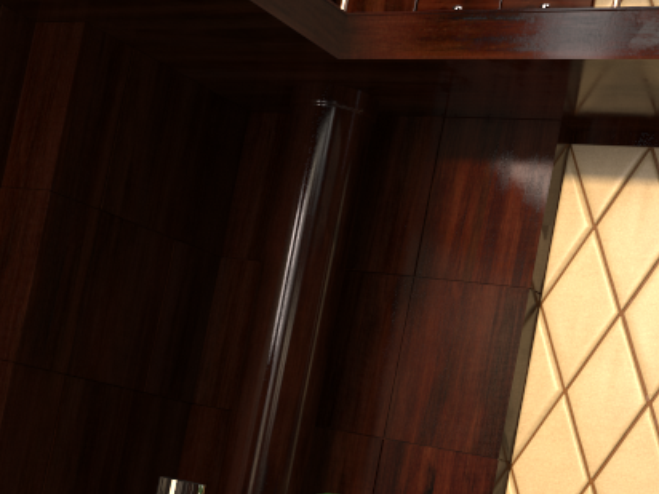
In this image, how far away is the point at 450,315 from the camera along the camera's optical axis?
518 cm

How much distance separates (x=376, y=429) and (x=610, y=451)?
33.6 inches

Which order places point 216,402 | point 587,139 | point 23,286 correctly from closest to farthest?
point 23,286 < point 587,139 < point 216,402

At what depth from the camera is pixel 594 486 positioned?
192 inches

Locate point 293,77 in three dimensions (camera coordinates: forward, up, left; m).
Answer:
(5.22, 0.61, 0.13)

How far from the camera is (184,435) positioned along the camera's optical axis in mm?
5647

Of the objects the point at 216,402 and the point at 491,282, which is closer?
the point at 491,282

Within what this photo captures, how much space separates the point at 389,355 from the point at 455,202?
612 mm

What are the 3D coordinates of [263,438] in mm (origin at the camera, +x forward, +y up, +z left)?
(5026, -684, 236)

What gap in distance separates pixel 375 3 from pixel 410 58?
1.16 meters

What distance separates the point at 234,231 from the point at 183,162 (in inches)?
16.2

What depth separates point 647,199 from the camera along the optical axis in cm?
501

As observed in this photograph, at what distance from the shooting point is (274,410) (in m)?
5.04

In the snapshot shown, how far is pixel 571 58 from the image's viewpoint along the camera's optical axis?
444cm

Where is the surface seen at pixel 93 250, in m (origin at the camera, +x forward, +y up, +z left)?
(5.09, -0.01, 0.85)

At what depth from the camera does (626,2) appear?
17.1ft

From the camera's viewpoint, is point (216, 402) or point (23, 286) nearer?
point (23, 286)

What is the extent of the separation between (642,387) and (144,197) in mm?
1917

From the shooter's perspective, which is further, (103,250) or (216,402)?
(216,402)

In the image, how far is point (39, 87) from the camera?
501 cm

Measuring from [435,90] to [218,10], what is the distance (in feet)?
2.92

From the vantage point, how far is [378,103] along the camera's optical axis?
5.33 metres

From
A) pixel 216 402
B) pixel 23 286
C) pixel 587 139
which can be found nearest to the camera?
pixel 23 286
